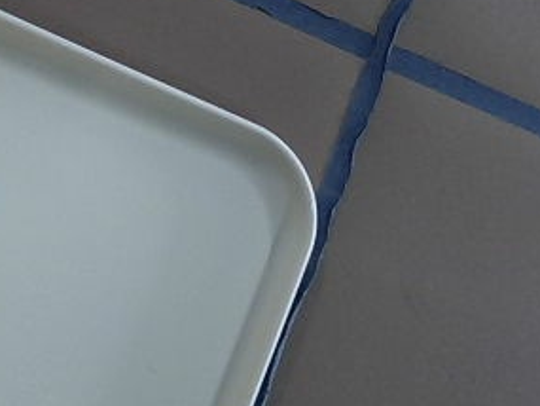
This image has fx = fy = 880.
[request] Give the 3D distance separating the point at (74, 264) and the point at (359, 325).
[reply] 105 mm.
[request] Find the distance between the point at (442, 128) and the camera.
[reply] 336 mm.
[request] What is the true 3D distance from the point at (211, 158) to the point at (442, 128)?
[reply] 91 mm.
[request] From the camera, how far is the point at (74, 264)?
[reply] 296 mm.
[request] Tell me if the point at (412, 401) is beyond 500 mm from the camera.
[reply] No.
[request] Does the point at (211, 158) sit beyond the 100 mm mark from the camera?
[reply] Yes.
